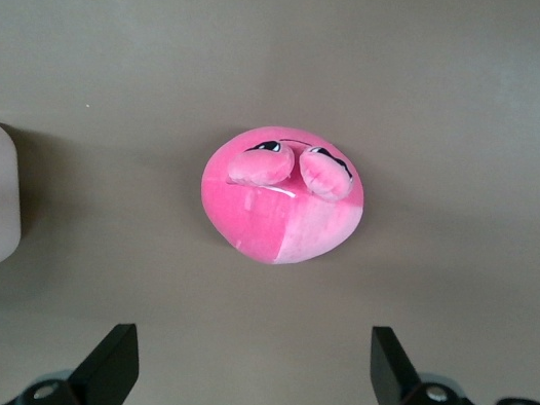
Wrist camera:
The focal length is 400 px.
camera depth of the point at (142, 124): 0.52 meters
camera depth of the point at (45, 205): 0.56 meters
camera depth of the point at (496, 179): 0.51 meters
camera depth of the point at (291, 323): 0.58 meters
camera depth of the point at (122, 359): 0.14 meters
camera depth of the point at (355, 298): 0.56 meters
